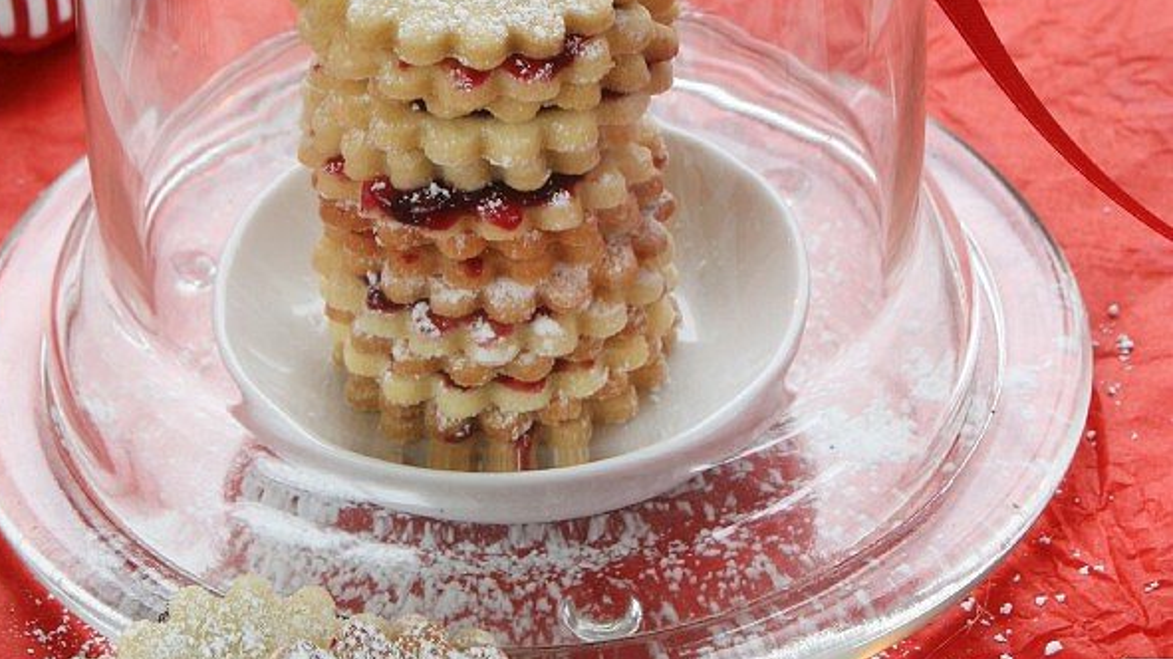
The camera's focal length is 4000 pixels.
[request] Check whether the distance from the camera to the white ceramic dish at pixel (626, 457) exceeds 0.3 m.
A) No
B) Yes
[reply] B) Yes
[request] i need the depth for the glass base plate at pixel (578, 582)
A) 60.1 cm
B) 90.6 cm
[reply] A) 60.1 cm
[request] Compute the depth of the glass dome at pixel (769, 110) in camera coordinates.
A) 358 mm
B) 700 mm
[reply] B) 700 mm
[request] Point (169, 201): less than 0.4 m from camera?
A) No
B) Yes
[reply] A) No
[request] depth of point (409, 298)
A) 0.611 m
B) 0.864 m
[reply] A) 0.611 m
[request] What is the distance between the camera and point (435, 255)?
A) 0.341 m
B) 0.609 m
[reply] B) 0.609 m
